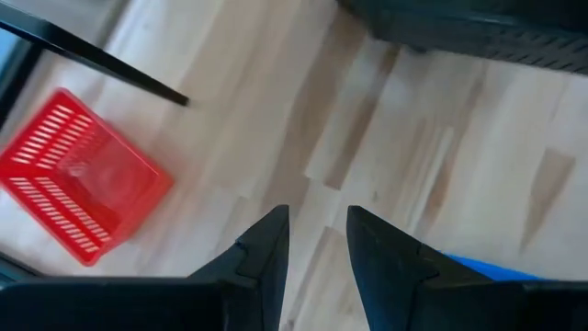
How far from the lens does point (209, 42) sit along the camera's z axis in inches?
14.20

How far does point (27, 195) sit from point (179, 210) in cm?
14.9

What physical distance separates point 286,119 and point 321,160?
62 mm

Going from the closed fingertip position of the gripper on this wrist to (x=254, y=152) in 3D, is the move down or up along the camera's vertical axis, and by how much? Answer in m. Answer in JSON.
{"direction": "up", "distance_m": 0.038}

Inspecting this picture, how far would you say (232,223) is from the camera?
13.10 inches

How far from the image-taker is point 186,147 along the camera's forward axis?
1.138ft

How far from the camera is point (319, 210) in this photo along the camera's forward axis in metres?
0.33

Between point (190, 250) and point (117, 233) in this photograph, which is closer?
point (117, 233)

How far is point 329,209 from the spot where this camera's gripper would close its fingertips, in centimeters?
22.1

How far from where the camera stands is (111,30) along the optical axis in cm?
37.1

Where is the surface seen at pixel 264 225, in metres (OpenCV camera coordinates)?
(-0.009, 0.016, 0.085)

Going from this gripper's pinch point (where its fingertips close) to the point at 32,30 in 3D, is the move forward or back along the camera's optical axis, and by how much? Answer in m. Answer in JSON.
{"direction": "forward", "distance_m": 0.064}

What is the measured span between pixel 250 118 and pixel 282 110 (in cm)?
3.8

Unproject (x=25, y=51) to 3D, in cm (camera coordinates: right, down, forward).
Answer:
(-33.3, -14.4, 36.2)

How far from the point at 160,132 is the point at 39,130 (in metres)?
0.12

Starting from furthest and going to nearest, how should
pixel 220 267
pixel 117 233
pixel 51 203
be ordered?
1. pixel 51 203
2. pixel 117 233
3. pixel 220 267

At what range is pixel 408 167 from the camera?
1.075 feet

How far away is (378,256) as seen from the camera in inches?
3.01

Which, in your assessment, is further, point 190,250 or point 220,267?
point 190,250

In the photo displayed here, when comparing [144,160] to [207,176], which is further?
[207,176]

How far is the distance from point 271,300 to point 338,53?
1.083ft

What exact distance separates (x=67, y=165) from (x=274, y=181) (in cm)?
24.9

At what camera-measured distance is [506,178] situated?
1.048 ft

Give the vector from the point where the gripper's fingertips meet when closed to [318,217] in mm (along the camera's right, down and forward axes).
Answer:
(14, 35, 218)

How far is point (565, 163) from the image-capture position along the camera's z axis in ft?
1.04

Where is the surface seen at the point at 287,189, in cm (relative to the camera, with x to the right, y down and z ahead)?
(-1.0, 2.4, 33.3)

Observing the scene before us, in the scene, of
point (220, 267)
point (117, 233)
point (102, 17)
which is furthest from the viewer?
point (102, 17)
